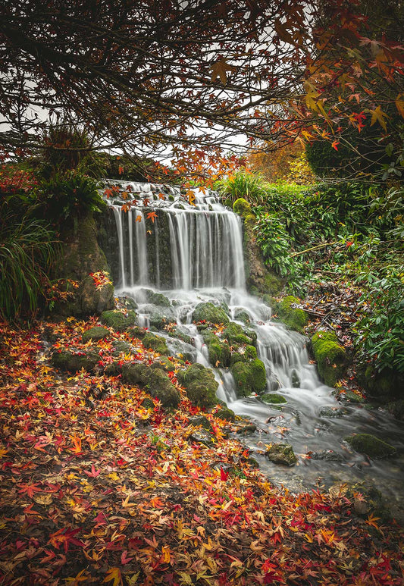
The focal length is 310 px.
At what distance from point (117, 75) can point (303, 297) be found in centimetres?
775

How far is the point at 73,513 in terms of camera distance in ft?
6.70

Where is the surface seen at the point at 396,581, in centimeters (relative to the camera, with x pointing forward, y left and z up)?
(231, -145, -216)

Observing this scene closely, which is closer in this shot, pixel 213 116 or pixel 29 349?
pixel 213 116

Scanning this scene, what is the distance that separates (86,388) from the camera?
12.8 feet

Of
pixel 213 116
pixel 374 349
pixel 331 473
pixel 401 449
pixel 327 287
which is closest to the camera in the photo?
pixel 213 116

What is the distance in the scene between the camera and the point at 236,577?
1938 millimetres

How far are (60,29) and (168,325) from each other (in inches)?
190

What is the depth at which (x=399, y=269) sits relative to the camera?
5715 millimetres

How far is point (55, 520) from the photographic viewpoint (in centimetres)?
196

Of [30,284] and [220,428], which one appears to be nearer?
[220,428]

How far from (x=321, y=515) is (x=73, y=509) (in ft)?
7.67

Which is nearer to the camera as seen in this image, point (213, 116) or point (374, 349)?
point (213, 116)

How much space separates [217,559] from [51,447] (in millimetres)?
1627

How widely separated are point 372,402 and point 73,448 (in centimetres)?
539

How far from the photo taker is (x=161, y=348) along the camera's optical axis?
207 inches

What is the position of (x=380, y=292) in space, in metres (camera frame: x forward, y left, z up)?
(5.82, -3.36, 0.01)

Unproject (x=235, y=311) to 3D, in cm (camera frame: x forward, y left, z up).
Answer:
(797, -86, -49)

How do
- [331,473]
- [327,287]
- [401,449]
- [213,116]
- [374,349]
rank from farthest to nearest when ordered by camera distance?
1. [327,287]
2. [374,349]
3. [401,449]
4. [331,473]
5. [213,116]

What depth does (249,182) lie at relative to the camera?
34.5 feet

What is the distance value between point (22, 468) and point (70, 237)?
15.7 feet

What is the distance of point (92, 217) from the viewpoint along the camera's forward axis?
6.79m

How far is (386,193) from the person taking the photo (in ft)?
17.4
